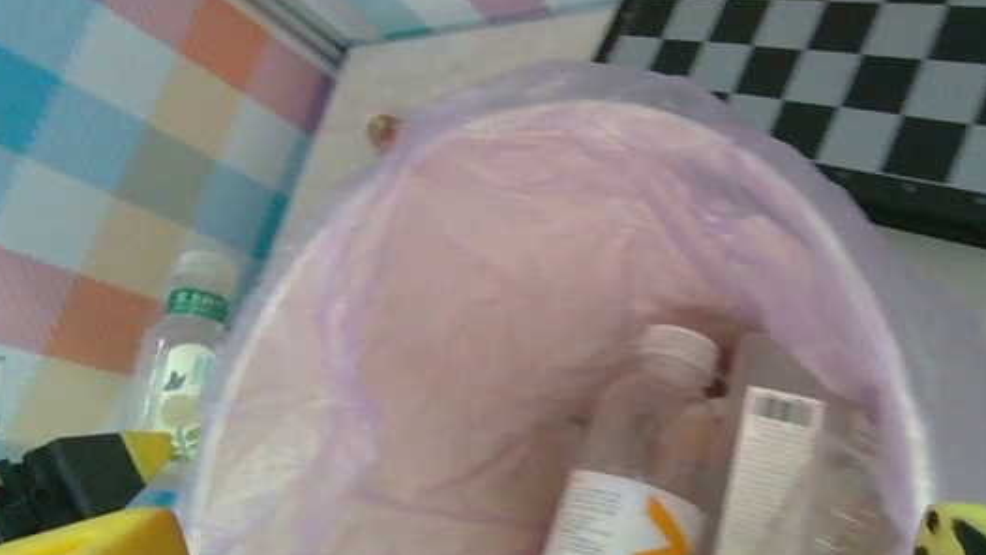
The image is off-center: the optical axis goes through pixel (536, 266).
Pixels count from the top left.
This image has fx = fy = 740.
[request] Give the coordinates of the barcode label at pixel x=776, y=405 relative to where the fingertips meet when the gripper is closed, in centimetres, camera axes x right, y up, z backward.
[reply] (11.0, -3.0, -24.9)
